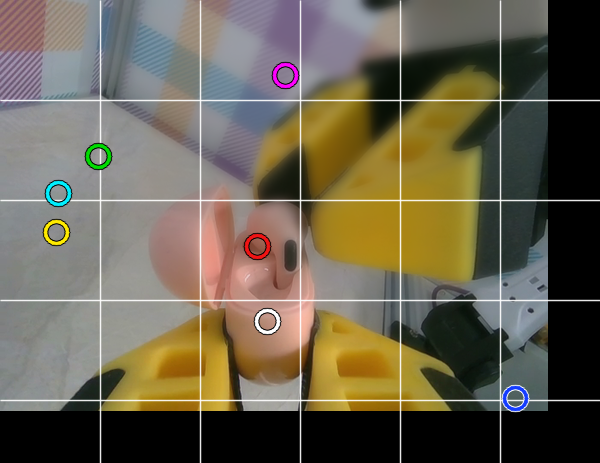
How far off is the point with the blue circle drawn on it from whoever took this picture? 53.1 cm
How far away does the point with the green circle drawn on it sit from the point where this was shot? 55.7 cm
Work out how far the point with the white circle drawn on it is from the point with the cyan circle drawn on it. 48.5 cm
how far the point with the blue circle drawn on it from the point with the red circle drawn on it 66.4 cm
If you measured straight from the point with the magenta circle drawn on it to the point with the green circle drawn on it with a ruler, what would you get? 37.7 cm
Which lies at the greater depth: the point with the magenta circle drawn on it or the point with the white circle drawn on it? The point with the magenta circle drawn on it
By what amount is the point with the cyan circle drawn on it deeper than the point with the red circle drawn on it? 36.9 cm
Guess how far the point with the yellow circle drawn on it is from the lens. 40.7 cm
